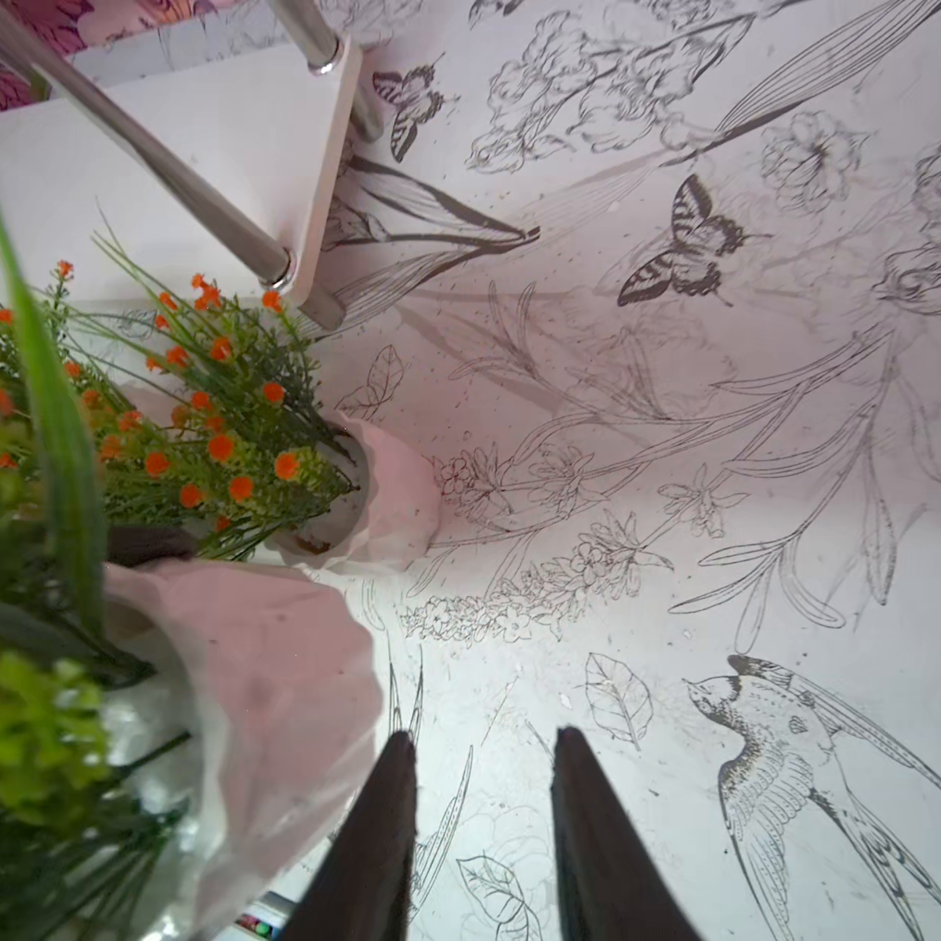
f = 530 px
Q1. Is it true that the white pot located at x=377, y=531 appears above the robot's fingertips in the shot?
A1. Yes.

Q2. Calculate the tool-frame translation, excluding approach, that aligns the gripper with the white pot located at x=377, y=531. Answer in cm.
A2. The sideways and vertical offset from the gripper's axis to the white pot located at x=377, y=531 is 5.8 cm left and 7.3 cm down.

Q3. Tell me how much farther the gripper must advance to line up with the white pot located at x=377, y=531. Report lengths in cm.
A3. Depth-wise, along the approach, the white pot located at x=377, y=531 lies in front of the fingers by 18.0 cm.

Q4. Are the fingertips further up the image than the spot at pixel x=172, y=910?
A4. Yes.

